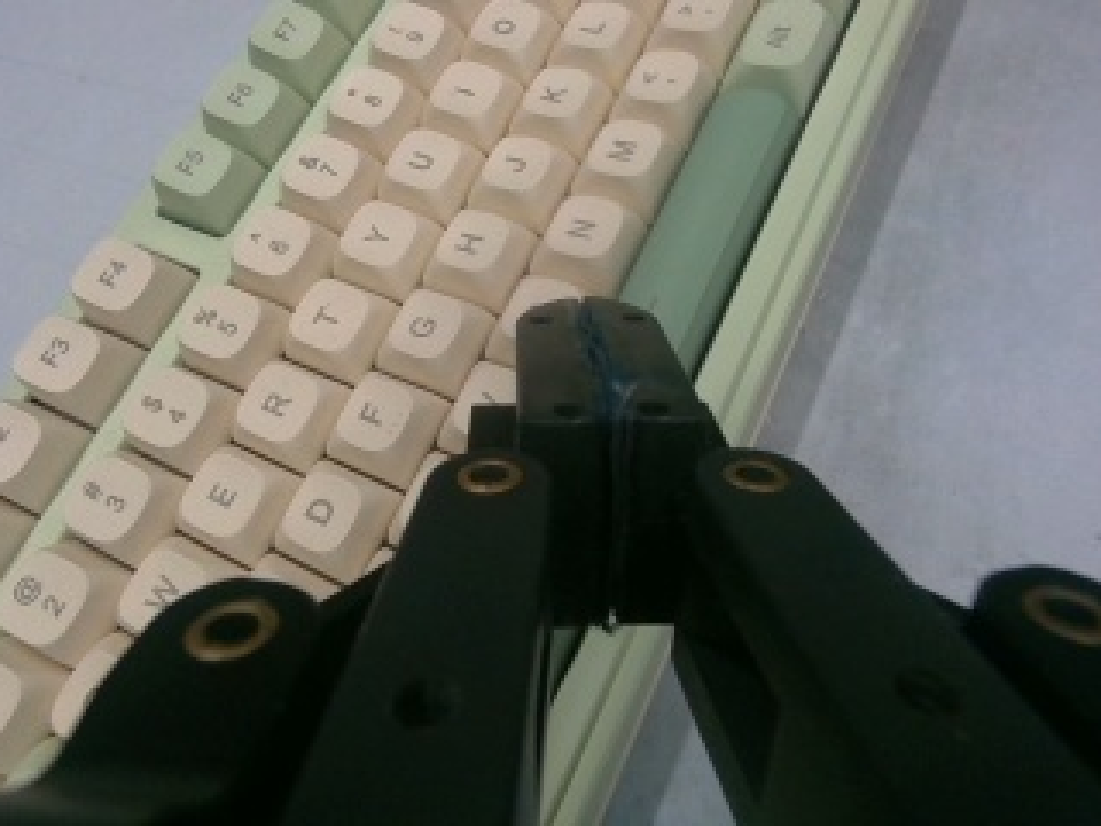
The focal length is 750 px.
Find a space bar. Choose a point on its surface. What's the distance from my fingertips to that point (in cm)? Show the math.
Where the fingertips would meet: at (574, 381), depth: about 10.8 cm
Space bar: at (700, 239), depth: about 13.3 cm
Ahead = object depth - fingertip depth = 13.3 - 10.8 = 2.5 cm
Right of the fingertips: about 2.4 cm
Down from the fingertips: about -2.6 cm
Distance = sqrt(ahead^2 + right^2 + down^2) = sqrt(2.5^2 + 2.4^2 + (-2.6)^2) = 4.3 cm
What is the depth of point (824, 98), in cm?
14.8
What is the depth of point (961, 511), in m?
0.133
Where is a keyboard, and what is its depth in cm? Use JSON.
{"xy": [452, 163], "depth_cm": 14.9}
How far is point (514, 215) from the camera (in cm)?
14.5
